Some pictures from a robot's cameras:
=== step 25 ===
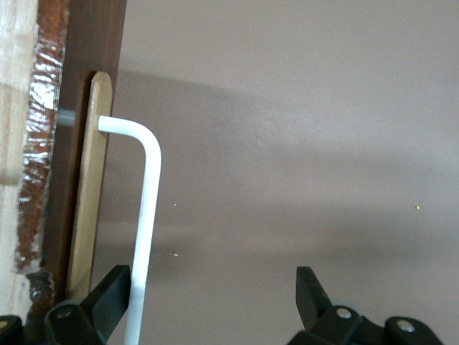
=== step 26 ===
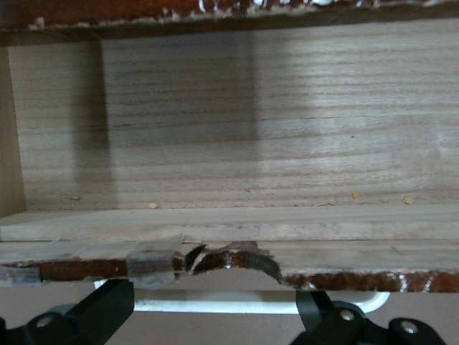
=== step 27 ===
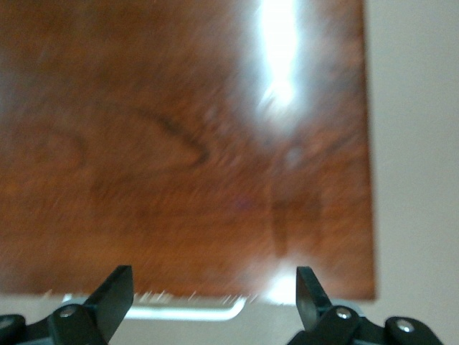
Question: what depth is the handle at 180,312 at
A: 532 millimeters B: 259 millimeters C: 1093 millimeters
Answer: B

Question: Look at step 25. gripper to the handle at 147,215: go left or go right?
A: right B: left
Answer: B

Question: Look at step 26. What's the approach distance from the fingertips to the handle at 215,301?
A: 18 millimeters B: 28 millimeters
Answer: A

